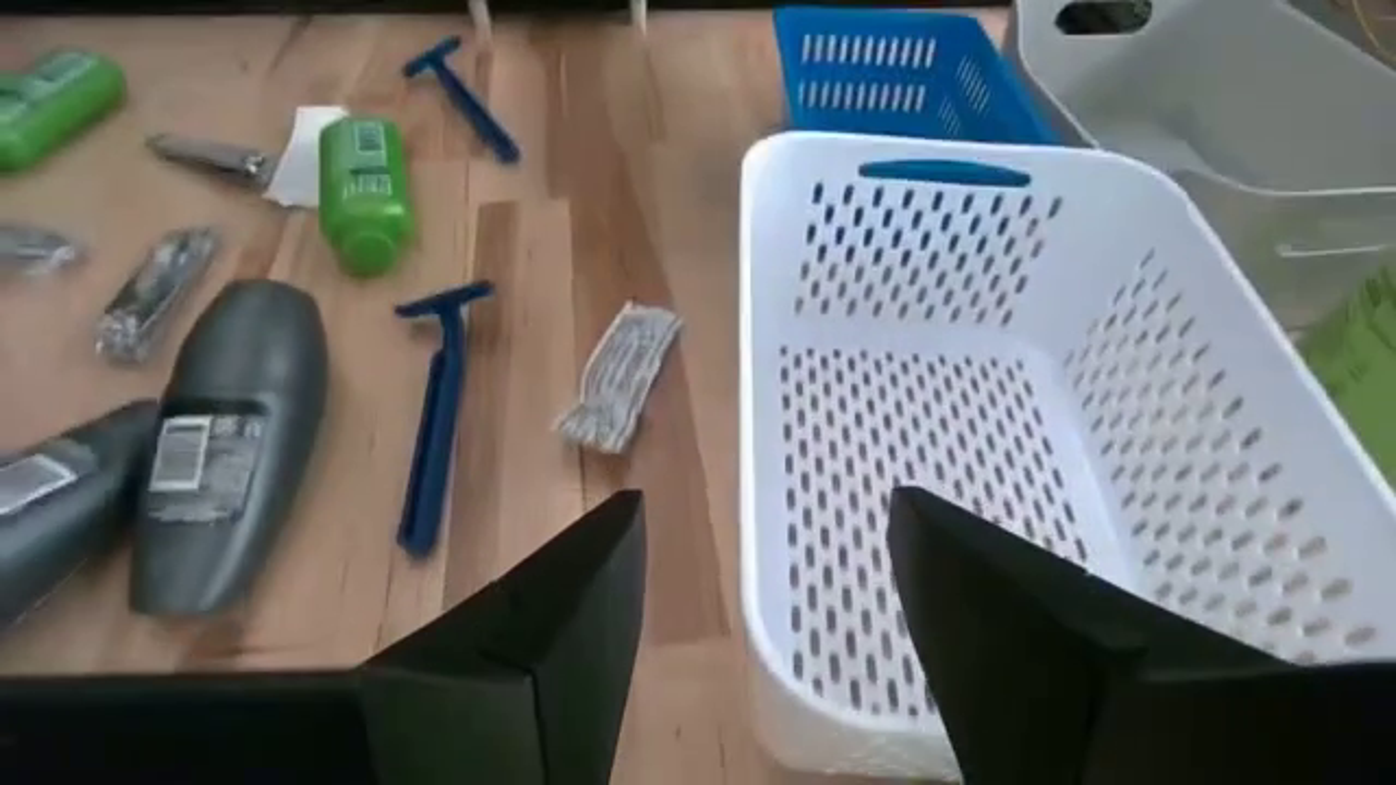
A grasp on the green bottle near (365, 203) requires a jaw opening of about 4 cm.
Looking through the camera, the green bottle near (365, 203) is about 31 cm away.
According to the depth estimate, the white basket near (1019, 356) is 30 cm from the camera.
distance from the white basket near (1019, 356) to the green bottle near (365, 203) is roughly 29 cm
